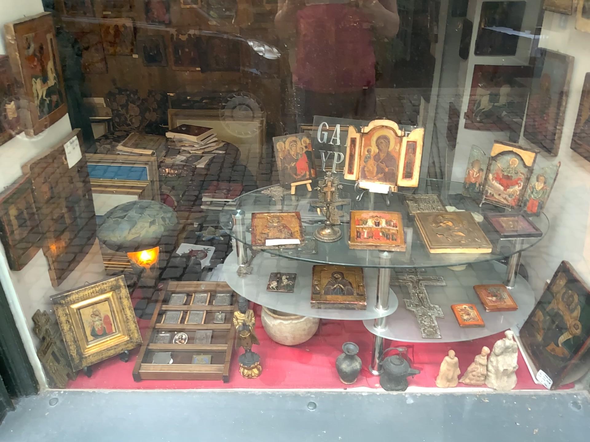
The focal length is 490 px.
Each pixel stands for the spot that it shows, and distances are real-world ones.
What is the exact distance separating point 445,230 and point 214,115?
63cm

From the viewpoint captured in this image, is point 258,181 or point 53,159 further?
point 53,159

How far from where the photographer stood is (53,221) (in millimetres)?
1307

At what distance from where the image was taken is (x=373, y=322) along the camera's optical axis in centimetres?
132

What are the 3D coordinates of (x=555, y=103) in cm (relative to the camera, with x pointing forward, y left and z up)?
(93, -50, 22)

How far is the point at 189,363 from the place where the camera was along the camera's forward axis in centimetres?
140

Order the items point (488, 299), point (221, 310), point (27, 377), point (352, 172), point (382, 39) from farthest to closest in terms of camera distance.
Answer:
point (221, 310) → point (488, 299) → point (27, 377) → point (352, 172) → point (382, 39)

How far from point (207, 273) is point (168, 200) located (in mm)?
420

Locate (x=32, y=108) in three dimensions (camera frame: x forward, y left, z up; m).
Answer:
(1.13, 0.59, 0.26)

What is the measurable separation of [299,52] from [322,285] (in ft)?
2.26

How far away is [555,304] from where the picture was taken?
1.35 metres

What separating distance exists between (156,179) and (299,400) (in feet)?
2.20

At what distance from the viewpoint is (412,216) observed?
47.1 inches

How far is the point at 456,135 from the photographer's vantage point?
38.3 inches

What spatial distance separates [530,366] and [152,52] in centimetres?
123

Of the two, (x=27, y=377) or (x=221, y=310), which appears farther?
(x=221, y=310)

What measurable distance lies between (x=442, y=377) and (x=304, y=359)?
1.26 ft

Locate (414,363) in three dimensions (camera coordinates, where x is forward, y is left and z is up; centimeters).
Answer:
(139, -35, -40)

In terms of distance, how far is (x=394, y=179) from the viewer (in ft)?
3.48

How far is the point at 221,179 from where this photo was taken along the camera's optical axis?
1025mm

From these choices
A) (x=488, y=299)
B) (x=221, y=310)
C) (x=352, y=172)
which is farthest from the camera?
(x=221, y=310)

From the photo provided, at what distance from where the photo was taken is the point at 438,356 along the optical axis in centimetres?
142

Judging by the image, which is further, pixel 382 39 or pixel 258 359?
pixel 258 359
